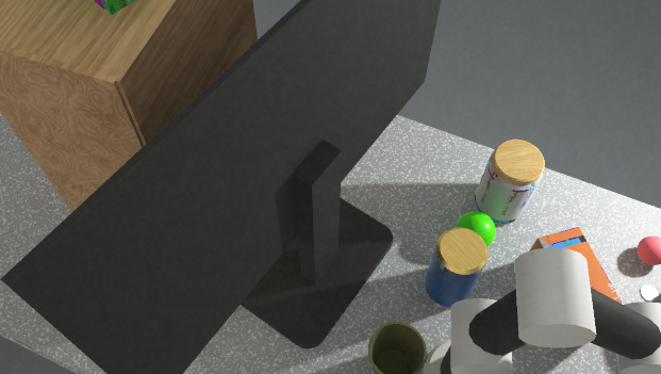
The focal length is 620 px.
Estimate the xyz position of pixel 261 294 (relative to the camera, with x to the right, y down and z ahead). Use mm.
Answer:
(-97, 150, 874)

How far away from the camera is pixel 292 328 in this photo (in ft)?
2.79

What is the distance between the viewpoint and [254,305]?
0.87 metres

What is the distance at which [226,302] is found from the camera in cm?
69.4

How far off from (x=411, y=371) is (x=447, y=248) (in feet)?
0.54

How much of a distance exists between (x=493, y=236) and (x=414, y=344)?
20.4 cm

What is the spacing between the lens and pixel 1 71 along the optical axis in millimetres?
536

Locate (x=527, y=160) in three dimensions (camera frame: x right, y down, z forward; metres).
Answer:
(0.273, -0.037, 0.852)

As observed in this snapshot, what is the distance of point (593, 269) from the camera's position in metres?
0.83

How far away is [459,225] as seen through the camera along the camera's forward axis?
0.90 m

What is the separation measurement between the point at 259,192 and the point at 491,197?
1.357 feet

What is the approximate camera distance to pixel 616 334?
0.61 metres

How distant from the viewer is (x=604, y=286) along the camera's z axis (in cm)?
81.6

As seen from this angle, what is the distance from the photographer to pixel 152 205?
0.46m

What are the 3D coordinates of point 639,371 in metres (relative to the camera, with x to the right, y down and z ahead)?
(0.346, 0.206, 0.694)
